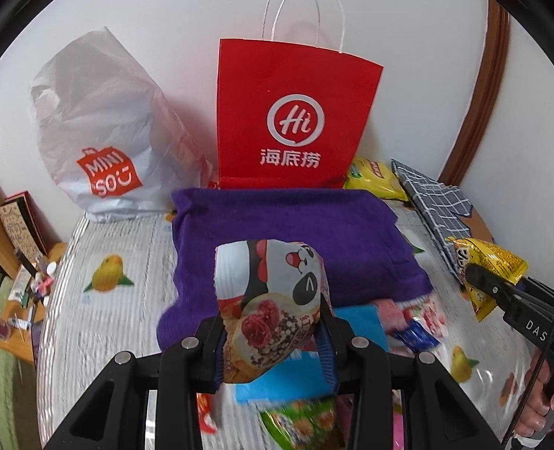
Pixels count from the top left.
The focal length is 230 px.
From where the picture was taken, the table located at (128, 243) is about twelve inches away.
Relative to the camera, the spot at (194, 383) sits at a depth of two inches.
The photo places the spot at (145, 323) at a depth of nine inches.
